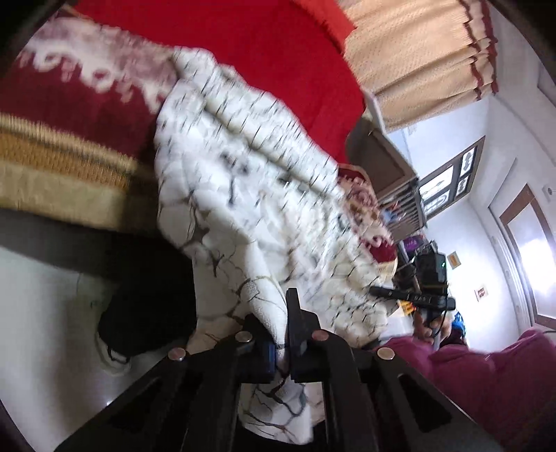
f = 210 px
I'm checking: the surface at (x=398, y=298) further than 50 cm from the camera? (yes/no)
No.
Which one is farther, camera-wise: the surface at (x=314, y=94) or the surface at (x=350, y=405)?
The surface at (x=314, y=94).
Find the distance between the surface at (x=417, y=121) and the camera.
Approx. 139.5 cm.
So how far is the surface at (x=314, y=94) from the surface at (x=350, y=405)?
Approx. 93.8 cm.
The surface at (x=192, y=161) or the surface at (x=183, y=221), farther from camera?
The surface at (x=192, y=161).
